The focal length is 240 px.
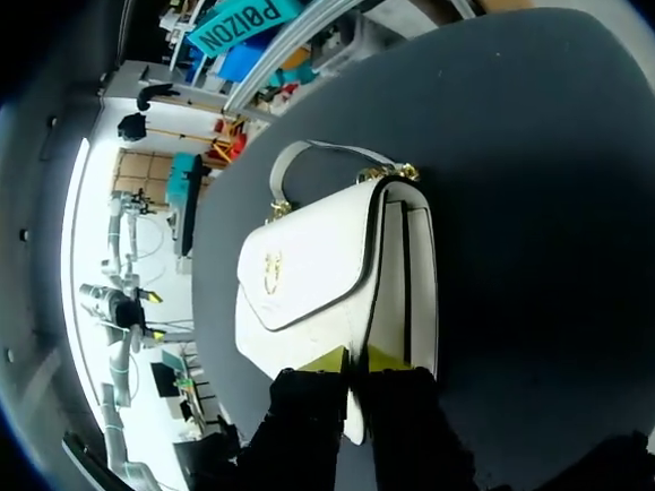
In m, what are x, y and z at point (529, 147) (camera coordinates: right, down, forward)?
(0.113, -0.059, 0.091)

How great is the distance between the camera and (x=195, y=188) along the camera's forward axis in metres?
1.42

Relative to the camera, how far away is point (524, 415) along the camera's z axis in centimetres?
7.4

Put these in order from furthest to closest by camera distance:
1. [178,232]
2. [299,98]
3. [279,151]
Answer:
[299,98], [178,232], [279,151]

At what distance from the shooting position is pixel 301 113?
0.957 feet

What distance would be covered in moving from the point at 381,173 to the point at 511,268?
11.3cm

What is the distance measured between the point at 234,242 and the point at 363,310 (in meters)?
0.39

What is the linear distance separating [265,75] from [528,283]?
3.153 ft

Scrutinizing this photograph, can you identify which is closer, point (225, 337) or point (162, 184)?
point (225, 337)

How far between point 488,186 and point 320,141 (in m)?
0.18

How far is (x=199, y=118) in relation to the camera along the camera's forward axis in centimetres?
288.8

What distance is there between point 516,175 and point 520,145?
0.067 feet

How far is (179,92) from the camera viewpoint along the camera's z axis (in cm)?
237.9

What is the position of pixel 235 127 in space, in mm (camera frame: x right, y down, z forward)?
(-1415, -1770, 3106)

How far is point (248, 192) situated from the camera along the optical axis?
1.323 ft

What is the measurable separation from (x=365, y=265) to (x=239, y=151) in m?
3.39

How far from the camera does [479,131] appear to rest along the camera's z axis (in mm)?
117

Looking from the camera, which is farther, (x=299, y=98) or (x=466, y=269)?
(x=299, y=98)

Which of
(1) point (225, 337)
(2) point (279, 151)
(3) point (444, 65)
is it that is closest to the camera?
(3) point (444, 65)

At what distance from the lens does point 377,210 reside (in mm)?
113

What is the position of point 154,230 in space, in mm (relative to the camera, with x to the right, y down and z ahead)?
(-2327, -228, 2583)

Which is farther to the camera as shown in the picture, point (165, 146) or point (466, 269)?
point (165, 146)

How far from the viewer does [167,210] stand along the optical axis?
272.1cm
